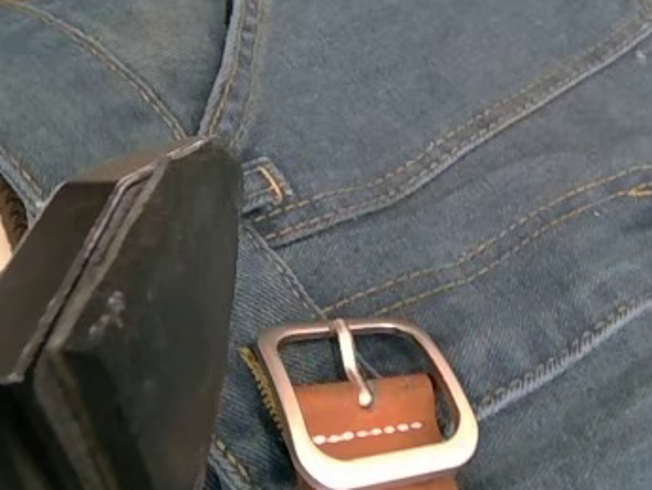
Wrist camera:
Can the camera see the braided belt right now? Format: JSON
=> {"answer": false}
